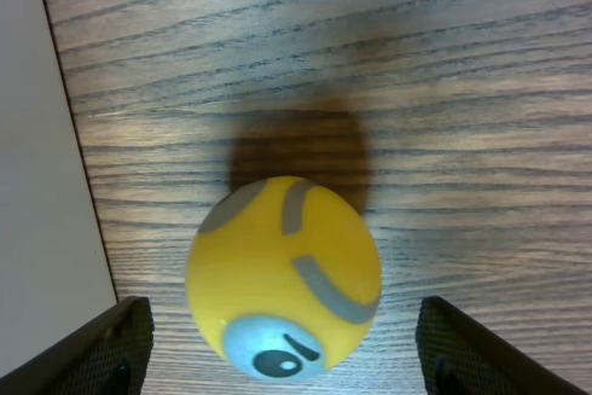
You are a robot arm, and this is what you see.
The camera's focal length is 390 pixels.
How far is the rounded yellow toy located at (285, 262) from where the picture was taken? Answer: Approximately 9.4 centimetres
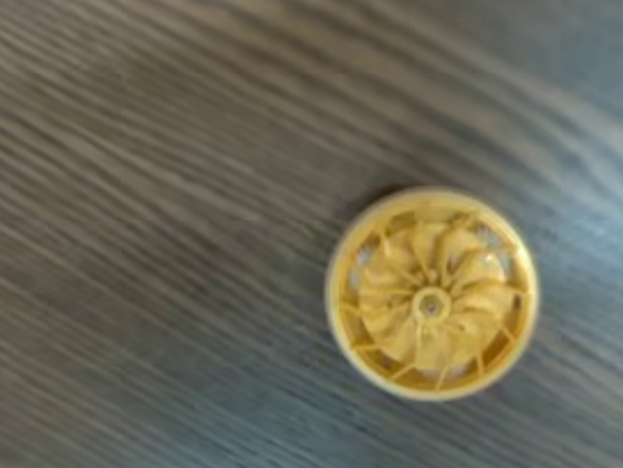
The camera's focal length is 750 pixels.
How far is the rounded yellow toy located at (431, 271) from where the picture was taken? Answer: Approximately 17.7 centimetres
